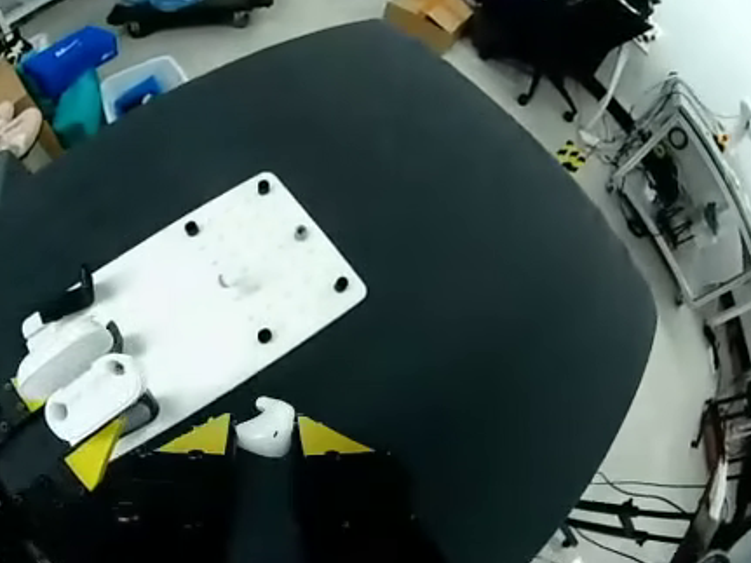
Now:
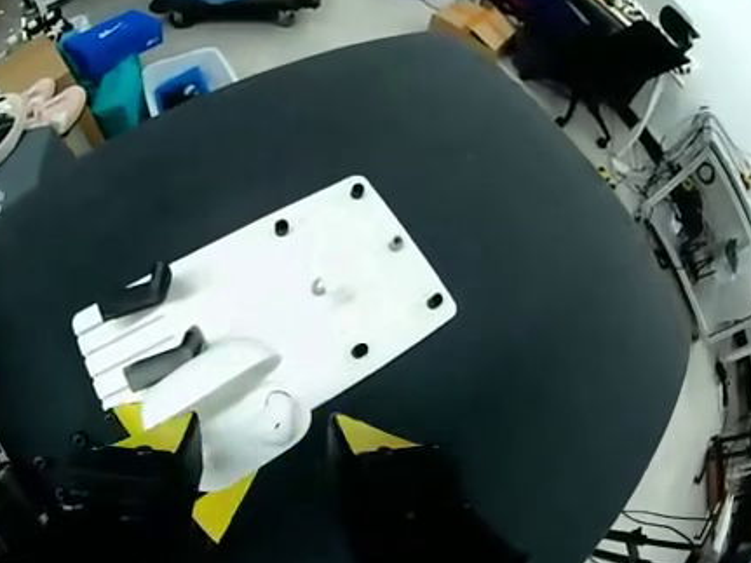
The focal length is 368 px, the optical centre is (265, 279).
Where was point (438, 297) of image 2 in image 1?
[343, 280]
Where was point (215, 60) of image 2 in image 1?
[169, 67]
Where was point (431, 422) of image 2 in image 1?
[347, 406]
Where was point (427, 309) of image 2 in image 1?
[334, 293]
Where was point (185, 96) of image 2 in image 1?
[139, 105]
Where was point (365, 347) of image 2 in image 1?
[268, 333]
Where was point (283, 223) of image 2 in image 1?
[192, 225]
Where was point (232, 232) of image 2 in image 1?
[150, 236]
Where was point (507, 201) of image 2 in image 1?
[427, 181]
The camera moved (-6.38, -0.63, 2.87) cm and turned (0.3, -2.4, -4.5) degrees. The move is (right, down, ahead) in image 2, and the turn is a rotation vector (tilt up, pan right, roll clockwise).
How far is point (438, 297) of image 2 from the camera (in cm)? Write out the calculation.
Match in image 1: (343, 280)
Lens distortion: too large to triangulate
Depth: about 28.5 cm
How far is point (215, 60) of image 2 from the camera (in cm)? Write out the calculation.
Match in image 1: (169, 67)
Lens distortion: too large to triangulate
Depth: about 121.4 cm
